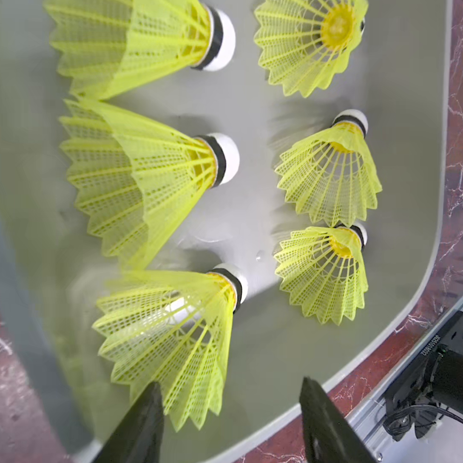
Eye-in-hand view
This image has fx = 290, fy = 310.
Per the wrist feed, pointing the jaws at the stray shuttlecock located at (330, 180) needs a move up.
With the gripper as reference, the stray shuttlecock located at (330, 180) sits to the right.
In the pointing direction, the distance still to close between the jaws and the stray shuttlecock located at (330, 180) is 121 millimeters.
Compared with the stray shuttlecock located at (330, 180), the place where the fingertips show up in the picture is lower.
